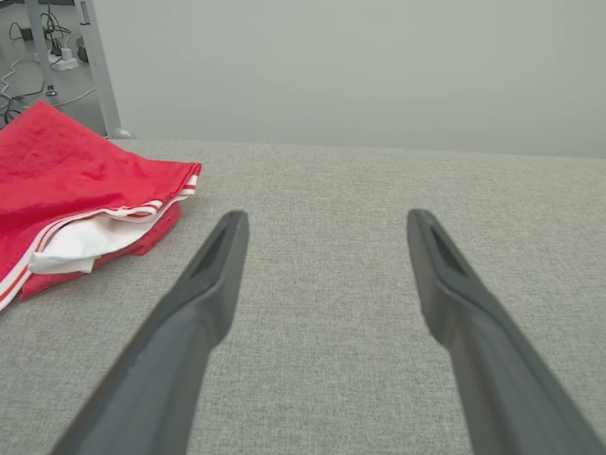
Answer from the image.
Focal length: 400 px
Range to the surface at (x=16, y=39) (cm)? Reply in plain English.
Approximately 198.3 cm.
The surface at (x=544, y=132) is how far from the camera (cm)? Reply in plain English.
I'd say 66.0 cm.
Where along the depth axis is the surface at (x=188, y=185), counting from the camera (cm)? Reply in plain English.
31.0 cm from the camera.
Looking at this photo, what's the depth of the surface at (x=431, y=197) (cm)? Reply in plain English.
Estimated at 35.8 cm.
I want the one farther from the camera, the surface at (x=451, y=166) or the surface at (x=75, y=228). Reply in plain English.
That's the surface at (x=451, y=166).
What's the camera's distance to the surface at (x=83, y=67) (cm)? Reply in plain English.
Looks like 168.6 cm.
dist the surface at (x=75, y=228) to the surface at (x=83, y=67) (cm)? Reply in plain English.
Close to 177.8 cm.
